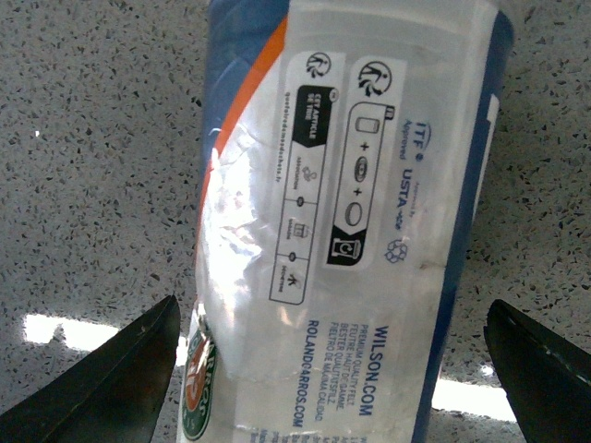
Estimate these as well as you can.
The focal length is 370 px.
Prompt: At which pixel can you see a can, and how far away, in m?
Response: (352,231), 0.069 m

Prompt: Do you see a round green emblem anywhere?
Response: Yes

